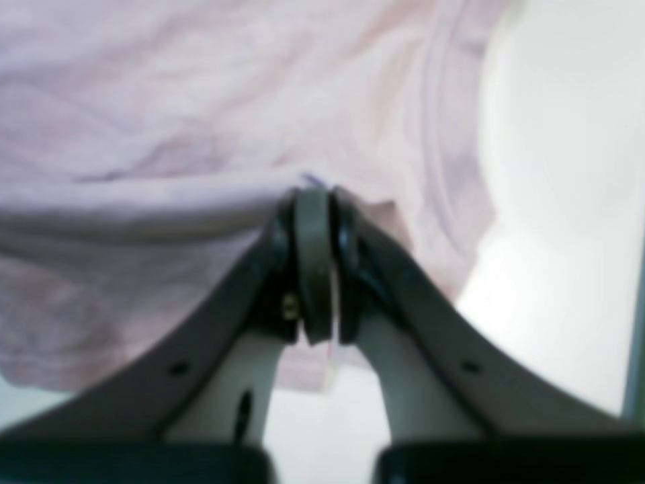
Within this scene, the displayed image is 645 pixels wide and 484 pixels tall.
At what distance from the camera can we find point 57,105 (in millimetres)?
180

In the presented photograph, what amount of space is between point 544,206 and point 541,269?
0.035 m

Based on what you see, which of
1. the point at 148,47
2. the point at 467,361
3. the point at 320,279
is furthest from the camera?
the point at 148,47

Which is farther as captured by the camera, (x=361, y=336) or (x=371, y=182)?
(x=371, y=182)

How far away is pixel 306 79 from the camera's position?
18.6 centimetres

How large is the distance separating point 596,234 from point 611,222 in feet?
0.036

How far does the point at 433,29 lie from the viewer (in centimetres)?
18.8

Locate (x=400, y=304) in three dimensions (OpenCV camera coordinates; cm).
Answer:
(1.6, 1.2, 7.4)

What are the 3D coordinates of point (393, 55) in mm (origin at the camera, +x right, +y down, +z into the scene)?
(36, -96, 188)

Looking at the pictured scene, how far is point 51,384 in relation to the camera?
0.563 ft

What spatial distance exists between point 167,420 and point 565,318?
221 millimetres

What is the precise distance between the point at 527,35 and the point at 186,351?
0.735ft

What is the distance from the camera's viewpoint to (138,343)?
0.174m

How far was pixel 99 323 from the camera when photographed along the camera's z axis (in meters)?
0.172

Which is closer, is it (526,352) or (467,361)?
(467,361)

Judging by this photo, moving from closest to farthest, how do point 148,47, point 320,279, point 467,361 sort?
1. point 467,361
2. point 320,279
3. point 148,47

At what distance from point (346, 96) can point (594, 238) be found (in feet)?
0.518

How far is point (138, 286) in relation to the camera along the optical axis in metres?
0.174

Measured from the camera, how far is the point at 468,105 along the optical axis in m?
0.192

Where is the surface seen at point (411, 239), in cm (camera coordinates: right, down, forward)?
(4.7, -0.1, 19.6)

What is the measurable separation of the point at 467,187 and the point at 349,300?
5.13 inches

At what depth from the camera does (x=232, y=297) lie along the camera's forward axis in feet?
0.255

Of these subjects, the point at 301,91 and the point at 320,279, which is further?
the point at 301,91
